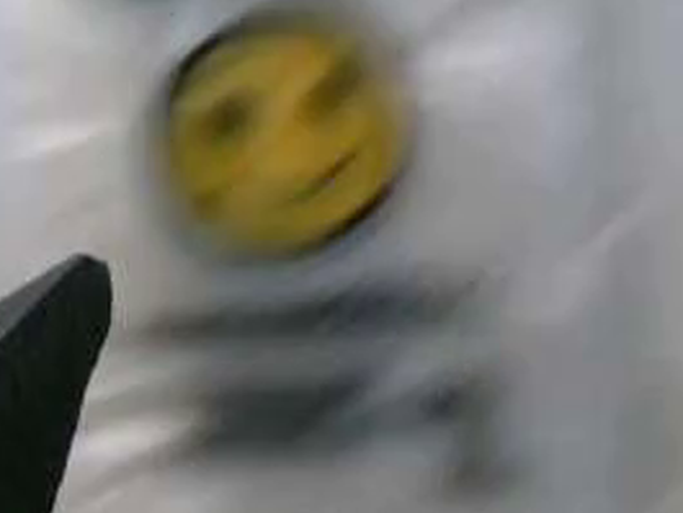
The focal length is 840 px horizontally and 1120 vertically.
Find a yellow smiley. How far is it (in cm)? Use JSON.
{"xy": [282, 106], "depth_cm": 38.5}
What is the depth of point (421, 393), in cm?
39.2
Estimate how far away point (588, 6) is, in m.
0.366
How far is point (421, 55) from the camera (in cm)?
36.5
